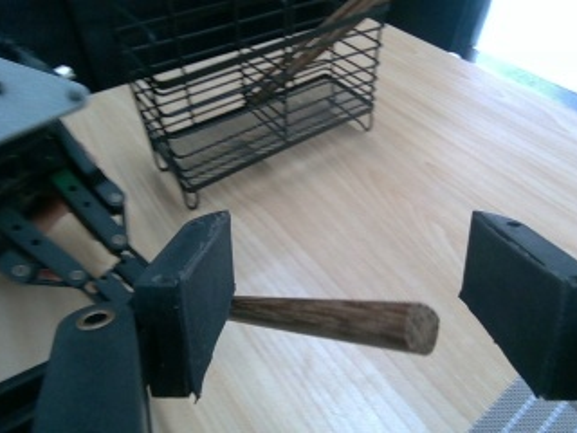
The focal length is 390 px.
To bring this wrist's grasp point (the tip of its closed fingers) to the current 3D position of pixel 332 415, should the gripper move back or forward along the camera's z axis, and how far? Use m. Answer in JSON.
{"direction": "forward", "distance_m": 0.113}

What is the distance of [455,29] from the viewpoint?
1.314 metres

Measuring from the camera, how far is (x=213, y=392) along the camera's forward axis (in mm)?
238

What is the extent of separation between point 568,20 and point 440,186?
1.613 metres

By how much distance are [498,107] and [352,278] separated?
0.995 ft

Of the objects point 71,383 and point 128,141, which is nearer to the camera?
point 71,383

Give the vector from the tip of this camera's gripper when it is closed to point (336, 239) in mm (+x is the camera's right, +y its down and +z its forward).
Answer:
(22, 12, 202)

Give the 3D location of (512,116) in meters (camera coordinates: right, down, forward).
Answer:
(0.254, -0.113, 0.425)

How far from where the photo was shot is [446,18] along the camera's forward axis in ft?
4.315

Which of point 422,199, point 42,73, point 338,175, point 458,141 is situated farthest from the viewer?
point 458,141

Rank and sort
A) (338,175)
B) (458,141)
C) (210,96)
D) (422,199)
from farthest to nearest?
1. (210,96)
2. (458,141)
3. (338,175)
4. (422,199)

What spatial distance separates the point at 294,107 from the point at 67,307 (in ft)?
0.965

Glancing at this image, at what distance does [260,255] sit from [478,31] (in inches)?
74.28

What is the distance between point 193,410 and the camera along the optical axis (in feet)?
0.760

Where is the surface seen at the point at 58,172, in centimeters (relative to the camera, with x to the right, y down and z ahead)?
(-11.7, -2.3, 20.7)

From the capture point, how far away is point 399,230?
0.316 m

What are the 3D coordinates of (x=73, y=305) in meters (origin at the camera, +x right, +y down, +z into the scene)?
(-0.150, 0.062, 0.283)

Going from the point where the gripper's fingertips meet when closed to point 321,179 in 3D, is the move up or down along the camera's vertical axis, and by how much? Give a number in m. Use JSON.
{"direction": "up", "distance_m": 0.041}

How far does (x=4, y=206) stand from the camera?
193 millimetres

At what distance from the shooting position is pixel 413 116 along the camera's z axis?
431 mm

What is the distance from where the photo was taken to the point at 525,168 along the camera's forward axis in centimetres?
36.3

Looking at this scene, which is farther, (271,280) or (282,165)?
(282,165)

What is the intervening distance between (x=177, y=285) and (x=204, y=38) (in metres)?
1.375

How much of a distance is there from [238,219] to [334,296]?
108mm

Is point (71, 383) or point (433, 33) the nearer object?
point (71, 383)

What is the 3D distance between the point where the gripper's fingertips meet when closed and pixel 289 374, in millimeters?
160

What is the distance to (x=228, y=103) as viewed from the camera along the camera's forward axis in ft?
1.492
